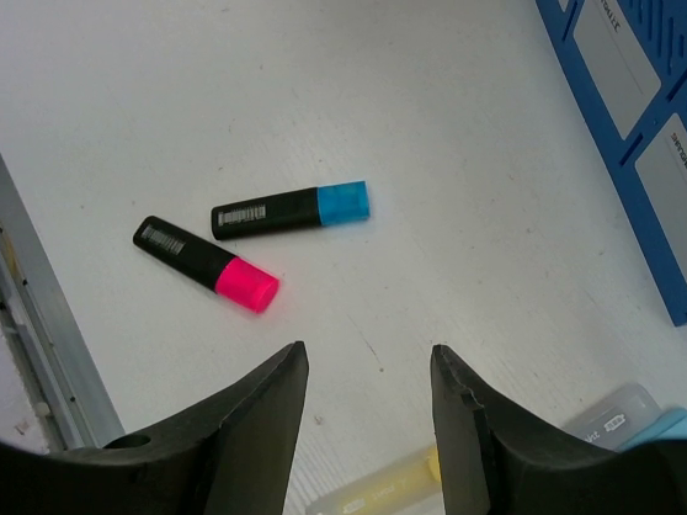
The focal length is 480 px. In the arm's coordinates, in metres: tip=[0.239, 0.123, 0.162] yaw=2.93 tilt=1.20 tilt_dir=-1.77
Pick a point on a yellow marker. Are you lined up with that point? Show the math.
Yellow marker: pixel (410, 479)
Spot straight below the gripper: (388, 407)
Gap right in the picture ≈ 0.013 m
Gap up in the picture ≈ -0.041 m
Picture right, in the arm's axes = (cos(yaw), sin(yaw)) = (cos(2.93), sin(2.93)) = (-0.978, 0.210)
Picture up, in the arm's axes = (-sin(yaw), cos(yaw)) = (-0.210, -0.978)
Move = gap right * picture right + gap up * picture up = 0.013 * (-0.978, 0.210) + (-0.041) * (-0.210, -0.978) = (-0.004, 0.043) m
Target = tip + move = (0.239, 0.123) + (-0.004, 0.043) = (0.235, 0.166) m
Length of the move = sqrt((-0.004)^2 + 0.043^2) = 0.043 m
Lined up (within 0.02 m)? 0.043 >= 0.02, so no
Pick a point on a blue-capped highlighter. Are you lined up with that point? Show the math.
Blue-capped highlighter: pixel (336, 203)
Spot straight below the gripper: (388, 407)
Gap right in the picture ≈ -0.033 m
Gap up in the picture ≈ 0.127 m
Picture right, in the arm's axes = (cos(yaw), sin(yaw)) = (cos(2.93), sin(2.93)) = (-0.978, 0.210)
Picture up, in the arm's axes = (-sin(yaw), cos(yaw)) = (-0.210, -0.978)
Move = gap right * picture right + gap up * picture up = -0.033 * (-0.978, 0.210) + 0.127 * (-0.210, -0.978) = (0.006, -0.131) m
Target = tip + move = (0.239, 0.123) + (0.006, -0.131) = (0.245, -0.008) m
Length of the move = sqrt(0.006^2 + (-0.131)^2) = 0.131 m
Lined up (within 0.02 m)? 0.131 >= 0.02, so no
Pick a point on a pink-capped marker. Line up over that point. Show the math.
Pink-capped marker: pixel (203, 261)
Spot straight below the gripper: (388, 407)
Gap right in the picture ≈ -0.117 m
Gap up in the picture ≈ 0.088 m
Picture right, in the arm's axes = (cos(yaw), sin(yaw)) = (cos(2.93), sin(2.93)) = (-0.978, 0.210)
Picture up, in the arm's axes = (-sin(yaw), cos(yaw)) = (-0.210, -0.978)
Move = gap right * picture right + gap up * picture up = -0.117 * (-0.978, 0.210) + 0.088 * (-0.210, -0.978) = (0.096, -0.111) m
Target = tip + move = (0.239, 0.123) + (0.096, -0.111) = (0.335, 0.012) m
Length of the move = sqrt(0.096^2 + (-0.111)^2) = 0.147 m
Lined up to begin with (within 0.02 m)? 0.147 >= 0.02, so no
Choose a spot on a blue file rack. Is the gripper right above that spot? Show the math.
Blue file rack: pixel (676, 79)
Spot straight below the gripper: (388, 407)
Gap right in the picture ≈ 0.146 m
Gap up in the picture ≈ 0.148 m
Picture right, in the arm's axes = (cos(yaw), sin(yaw)) = (cos(2.93), sin(2.93)) = (-0.978, 0.210)
Picture up, in the arm's axes = (-sin(yaw), cos(yaw)) = (-0.210, -0.978)
Move = gap right * picture right + gap up * picture up = 0.146 * (-0.978, 0.210) + 0.148 * (-0.210, -0.978) = (-0.174, -0.114) m
Target = tip + move = (0.239, 0.123) + (-0.174, -0.114) = (0.065, 0.009) m
Length of the move = sqrt((-0.174)^2 + (-0.114)^2) = 0.208 m
Lined up (within 0.02 m)? 0.208 >= 0.02, so no
